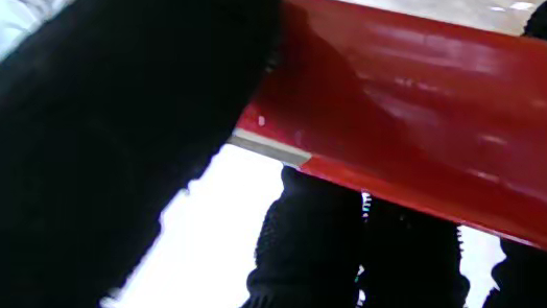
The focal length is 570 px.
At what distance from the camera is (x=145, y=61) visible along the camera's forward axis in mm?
69

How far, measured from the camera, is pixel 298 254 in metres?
0.135

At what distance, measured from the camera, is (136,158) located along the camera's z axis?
0.067 metres

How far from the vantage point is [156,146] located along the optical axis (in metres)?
0.069

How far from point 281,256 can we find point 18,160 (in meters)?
0.082

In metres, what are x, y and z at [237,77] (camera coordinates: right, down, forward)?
(-0.004, -0.010, 0.077)

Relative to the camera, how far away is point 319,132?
99 mm

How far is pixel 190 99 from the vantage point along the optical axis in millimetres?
72

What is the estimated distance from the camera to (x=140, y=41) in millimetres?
69

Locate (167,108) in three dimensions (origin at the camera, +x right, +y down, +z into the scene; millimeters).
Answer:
(-12, -6, 70)

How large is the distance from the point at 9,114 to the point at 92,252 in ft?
0.053

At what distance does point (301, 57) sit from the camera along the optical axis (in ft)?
0.320

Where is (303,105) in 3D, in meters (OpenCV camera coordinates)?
(0.006, -0.008, 0.099)

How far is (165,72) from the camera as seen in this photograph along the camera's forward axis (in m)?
0.070
